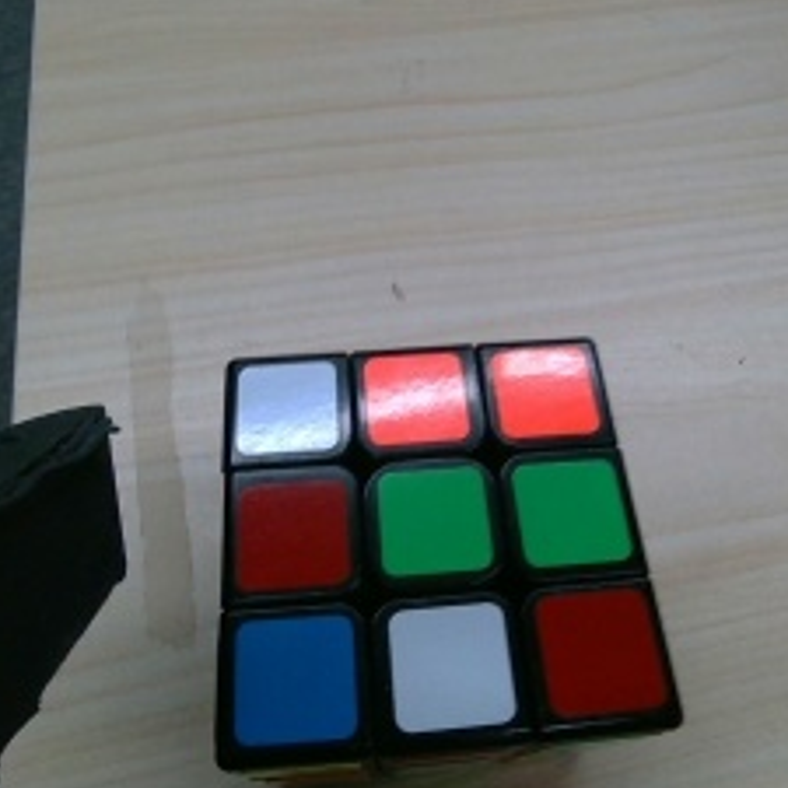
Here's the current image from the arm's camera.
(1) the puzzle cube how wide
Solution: The puzzle cube: about 5.4 cm.
